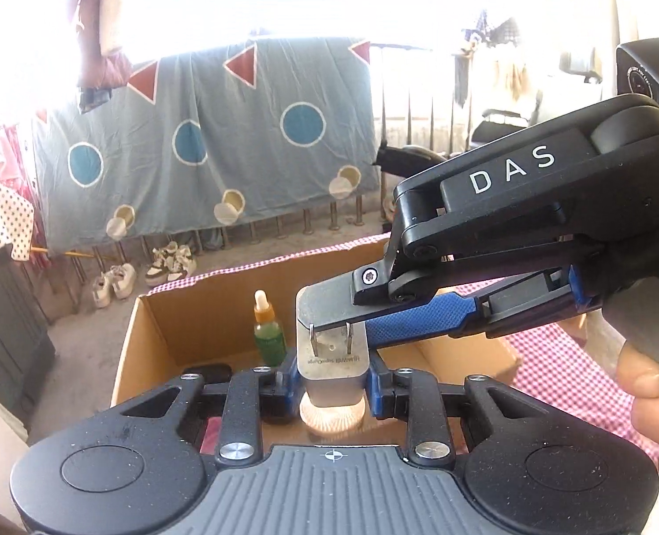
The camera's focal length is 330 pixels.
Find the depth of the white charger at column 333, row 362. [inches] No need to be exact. Somewhere near 4in.
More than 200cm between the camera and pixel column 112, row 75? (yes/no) no
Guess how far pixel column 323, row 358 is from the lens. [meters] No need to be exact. 0.11m from the camera.
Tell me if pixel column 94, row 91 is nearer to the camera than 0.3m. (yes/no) no
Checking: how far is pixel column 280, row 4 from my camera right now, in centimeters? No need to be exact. 116cm or so.
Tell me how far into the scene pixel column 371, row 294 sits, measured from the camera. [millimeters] Looks like 103mm.
